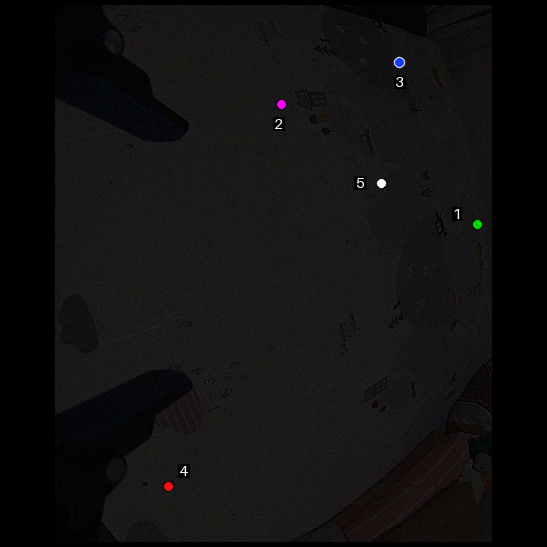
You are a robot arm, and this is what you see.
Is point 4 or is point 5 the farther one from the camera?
Point 5.
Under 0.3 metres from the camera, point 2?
No.
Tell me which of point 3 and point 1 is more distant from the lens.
Point 1.
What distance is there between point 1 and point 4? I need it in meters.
1.49 metres.
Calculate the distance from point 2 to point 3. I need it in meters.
0.64 metres.
